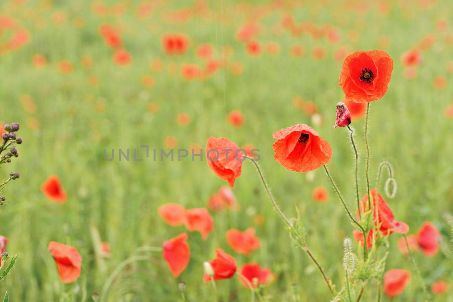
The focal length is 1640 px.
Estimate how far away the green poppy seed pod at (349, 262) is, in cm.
193.4
